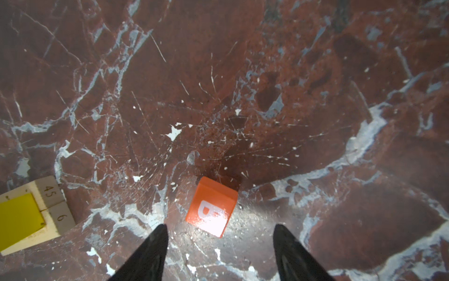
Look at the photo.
- the orange-red cube approach-axis distance ahead of gripper (m): 0.02
